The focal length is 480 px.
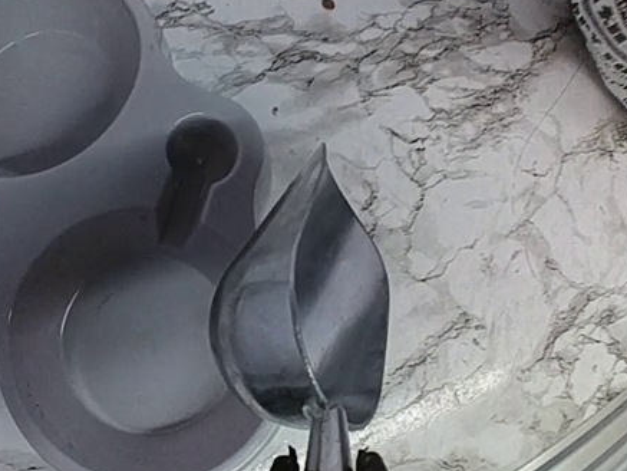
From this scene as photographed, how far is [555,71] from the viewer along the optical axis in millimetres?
371

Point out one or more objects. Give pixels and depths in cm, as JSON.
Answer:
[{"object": "double bowl", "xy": [0, 229], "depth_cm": 18.4}, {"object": "empty metal scoop", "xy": [303, 300], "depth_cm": 11.0}]

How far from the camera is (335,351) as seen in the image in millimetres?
114

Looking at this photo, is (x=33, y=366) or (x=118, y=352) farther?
(x=118, y=352)

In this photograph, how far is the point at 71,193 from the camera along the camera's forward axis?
19.7cm

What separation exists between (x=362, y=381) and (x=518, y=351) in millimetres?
232

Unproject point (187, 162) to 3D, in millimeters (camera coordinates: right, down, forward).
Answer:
(-58, -33, 215)

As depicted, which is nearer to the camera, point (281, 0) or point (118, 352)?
point (118, 352)

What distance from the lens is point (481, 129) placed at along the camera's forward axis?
1.086 ft

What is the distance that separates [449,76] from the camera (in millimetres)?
332

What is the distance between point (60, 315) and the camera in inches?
8.56

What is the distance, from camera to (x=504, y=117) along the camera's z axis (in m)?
0.34

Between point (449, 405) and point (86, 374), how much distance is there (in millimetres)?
215

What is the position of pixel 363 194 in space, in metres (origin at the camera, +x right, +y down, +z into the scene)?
(0.031, -0.025, 0.294)

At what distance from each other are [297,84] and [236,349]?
21.8cm

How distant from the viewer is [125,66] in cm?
23.1

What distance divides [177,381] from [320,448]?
17.3 centimetres
